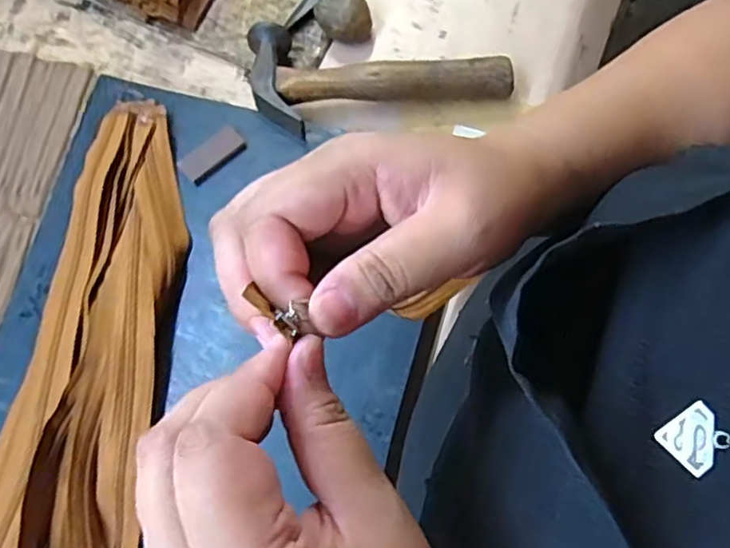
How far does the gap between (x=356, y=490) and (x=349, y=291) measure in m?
0.06

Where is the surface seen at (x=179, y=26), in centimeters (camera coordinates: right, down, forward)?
(-14.8, -19.7, 55.1)

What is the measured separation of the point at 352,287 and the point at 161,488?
8.3 centimetres

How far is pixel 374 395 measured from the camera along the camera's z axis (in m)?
0.43

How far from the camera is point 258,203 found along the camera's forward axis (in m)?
0.21

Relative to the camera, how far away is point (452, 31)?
537mm

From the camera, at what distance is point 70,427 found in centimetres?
41.5

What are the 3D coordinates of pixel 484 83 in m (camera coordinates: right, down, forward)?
(0.094, -0.143, 0.489)

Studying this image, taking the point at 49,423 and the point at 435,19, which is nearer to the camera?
the point at 49,423

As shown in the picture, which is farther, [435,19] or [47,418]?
[435,19]

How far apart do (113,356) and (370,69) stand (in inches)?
11.06

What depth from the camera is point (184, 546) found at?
0.16m

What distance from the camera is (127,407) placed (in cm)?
42.0

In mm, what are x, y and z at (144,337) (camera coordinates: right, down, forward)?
(-149, 47, 437)

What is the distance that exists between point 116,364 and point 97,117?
19.8 cm

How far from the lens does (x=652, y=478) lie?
0.20 metres

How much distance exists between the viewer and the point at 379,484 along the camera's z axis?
187 millimetres

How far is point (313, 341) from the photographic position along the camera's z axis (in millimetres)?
198

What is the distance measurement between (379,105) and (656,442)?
1.201 ft

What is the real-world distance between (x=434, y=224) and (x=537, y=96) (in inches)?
14.11
